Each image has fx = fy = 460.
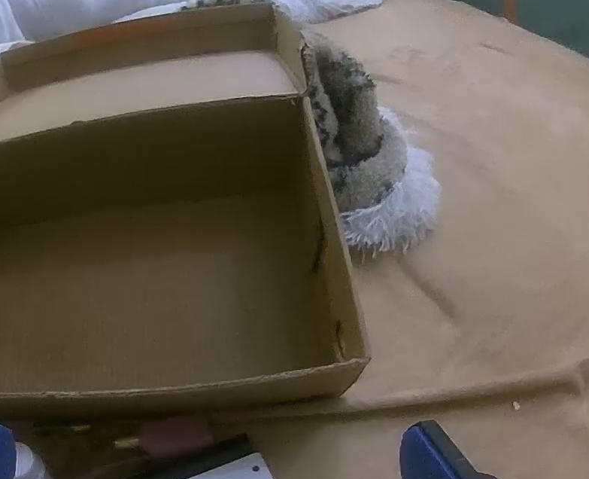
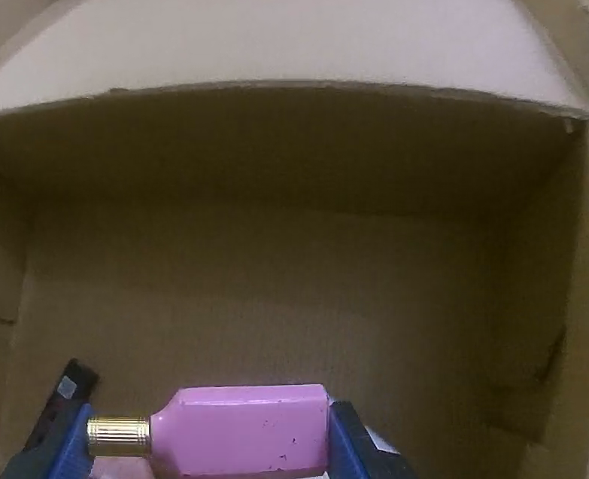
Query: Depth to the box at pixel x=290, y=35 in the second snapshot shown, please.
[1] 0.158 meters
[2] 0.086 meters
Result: [1]
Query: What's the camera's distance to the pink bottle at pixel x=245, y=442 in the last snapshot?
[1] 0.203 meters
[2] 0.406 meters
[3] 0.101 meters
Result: [3]
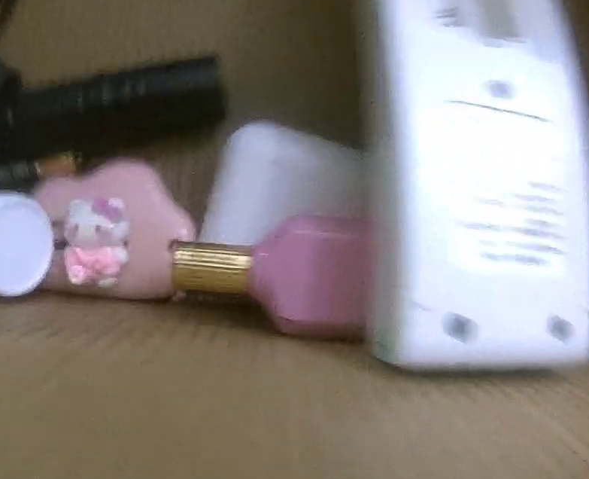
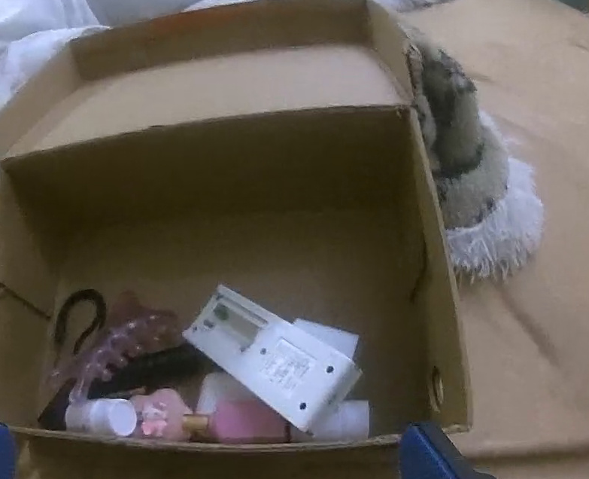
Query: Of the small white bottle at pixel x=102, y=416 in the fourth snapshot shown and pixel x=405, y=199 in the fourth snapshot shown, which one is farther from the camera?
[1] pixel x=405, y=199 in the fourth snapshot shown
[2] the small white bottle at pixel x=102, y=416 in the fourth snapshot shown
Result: [1]
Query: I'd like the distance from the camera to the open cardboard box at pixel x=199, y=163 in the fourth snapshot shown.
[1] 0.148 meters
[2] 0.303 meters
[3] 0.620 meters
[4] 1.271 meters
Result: [2]
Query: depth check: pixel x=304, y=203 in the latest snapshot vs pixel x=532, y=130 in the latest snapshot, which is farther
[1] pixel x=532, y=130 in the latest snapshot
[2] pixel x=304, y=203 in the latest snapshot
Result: [1]
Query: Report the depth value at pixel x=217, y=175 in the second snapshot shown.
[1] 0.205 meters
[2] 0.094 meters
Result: [1]
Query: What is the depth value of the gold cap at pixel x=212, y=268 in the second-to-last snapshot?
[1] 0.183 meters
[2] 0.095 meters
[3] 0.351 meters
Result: [2]
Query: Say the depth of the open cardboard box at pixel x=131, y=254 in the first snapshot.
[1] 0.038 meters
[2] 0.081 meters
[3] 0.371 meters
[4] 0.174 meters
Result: [3]
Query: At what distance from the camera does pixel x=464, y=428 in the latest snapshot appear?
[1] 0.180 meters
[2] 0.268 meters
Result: [1]
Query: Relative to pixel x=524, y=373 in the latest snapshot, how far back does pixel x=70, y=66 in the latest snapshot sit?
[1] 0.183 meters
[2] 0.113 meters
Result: [2]
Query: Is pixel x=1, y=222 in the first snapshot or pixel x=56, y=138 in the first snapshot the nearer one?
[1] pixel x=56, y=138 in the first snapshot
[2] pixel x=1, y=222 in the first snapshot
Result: [1]
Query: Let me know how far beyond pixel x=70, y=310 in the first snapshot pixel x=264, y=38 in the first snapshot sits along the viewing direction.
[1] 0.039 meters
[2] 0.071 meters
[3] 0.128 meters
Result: [3]
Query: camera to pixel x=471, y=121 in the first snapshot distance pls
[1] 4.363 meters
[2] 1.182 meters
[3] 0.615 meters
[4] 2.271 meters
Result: [3]
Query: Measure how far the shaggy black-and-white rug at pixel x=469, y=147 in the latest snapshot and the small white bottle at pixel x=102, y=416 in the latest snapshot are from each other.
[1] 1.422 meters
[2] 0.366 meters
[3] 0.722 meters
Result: [2]
